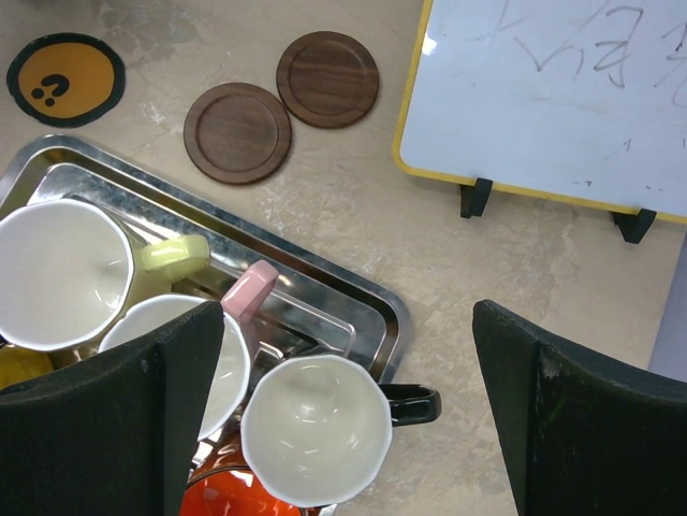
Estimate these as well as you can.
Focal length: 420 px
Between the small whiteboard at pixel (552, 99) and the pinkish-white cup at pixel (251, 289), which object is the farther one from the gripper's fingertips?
The small whiteboard
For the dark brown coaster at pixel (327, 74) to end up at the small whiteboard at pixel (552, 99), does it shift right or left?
Right
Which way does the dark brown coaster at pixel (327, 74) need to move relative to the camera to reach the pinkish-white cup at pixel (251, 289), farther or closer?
Closer
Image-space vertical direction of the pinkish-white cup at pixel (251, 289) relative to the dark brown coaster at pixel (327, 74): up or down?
Down
